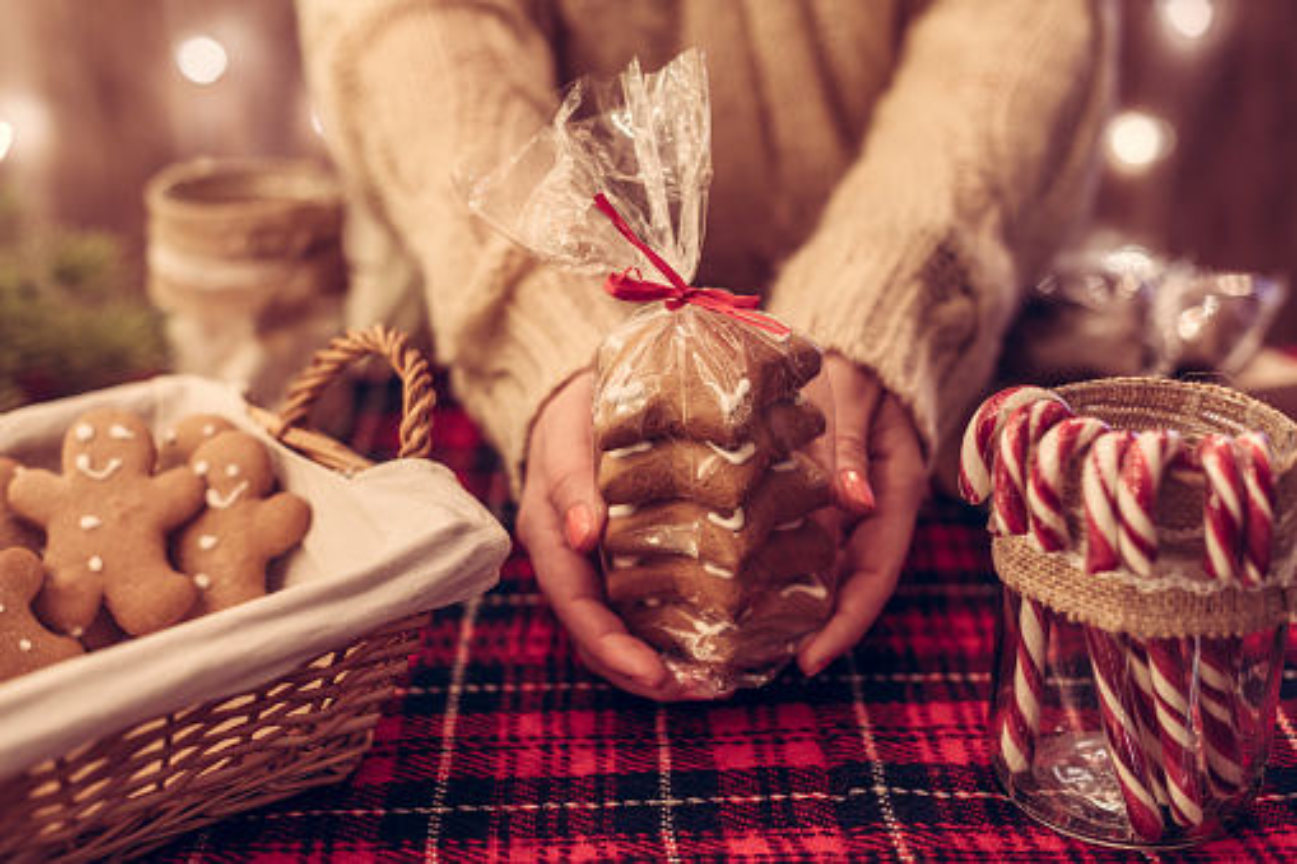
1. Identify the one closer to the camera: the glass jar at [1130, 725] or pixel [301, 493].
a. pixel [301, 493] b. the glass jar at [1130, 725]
b
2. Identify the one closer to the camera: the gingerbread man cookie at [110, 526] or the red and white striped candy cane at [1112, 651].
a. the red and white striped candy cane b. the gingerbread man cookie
a
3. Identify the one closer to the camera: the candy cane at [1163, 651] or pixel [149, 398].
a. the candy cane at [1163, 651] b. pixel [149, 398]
a
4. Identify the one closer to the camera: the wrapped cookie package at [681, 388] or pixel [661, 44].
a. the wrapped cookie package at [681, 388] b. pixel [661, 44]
a
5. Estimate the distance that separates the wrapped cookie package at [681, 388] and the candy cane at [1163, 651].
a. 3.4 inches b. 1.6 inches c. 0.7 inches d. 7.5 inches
d
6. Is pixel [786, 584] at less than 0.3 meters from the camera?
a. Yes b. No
b
